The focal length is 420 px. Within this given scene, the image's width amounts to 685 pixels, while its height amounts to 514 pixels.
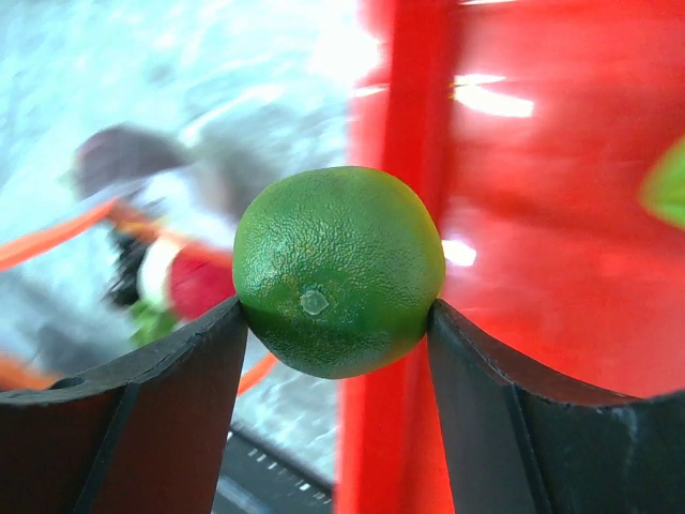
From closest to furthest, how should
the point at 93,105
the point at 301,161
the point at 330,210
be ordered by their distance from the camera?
1. the point at 330,210
2. the point at 301,161
3. the point at 93,105

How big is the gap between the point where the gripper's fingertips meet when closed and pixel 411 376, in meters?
0.17

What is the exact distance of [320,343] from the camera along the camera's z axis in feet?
0.41

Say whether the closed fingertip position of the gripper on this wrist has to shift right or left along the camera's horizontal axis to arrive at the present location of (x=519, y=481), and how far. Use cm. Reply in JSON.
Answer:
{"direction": "right", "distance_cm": 3.3}

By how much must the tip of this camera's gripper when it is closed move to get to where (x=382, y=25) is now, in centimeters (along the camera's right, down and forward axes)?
(2.0, -12.2, 4.0)

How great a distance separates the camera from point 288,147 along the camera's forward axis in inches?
12.47

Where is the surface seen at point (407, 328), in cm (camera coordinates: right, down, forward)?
(1.7, 2.3, 12.9)

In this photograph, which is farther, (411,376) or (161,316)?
(161,316)

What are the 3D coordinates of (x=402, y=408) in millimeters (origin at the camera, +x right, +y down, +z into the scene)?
(38, 111, 304)

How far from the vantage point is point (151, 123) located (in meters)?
0.38

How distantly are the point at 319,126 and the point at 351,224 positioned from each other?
0.656 feet

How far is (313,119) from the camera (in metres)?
0.30

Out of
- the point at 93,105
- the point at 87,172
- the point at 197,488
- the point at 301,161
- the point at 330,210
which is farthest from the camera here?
the point at 93,105

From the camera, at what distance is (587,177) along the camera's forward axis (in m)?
0.23

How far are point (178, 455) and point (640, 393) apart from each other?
0.853 feet

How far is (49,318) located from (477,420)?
62.6 centimetres

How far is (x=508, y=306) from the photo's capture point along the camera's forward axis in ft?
0.87

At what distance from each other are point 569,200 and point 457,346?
0.563 feet

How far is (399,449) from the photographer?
31.2 centimetres

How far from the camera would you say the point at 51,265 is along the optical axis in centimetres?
51.4

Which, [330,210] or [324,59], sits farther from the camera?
[324,59]

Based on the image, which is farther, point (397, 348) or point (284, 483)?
point (284, 483)

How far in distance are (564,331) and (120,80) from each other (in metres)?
0.42

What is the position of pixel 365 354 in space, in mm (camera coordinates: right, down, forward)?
(4, 31, 130)

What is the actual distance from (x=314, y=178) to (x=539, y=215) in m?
0.17

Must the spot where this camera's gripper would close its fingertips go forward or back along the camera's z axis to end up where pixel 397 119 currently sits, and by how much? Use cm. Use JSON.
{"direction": "forward", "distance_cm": 6.3}

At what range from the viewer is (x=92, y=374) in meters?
0.08
